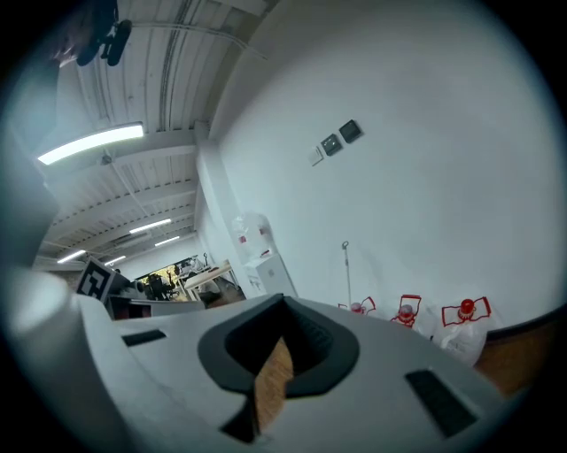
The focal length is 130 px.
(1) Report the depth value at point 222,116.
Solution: 1.30 m
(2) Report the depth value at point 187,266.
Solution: 4.27 m
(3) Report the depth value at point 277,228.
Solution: 1.19 m
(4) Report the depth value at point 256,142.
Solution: 1.07 m
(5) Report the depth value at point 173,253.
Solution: 4.69 m
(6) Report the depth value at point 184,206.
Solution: 4.20 m
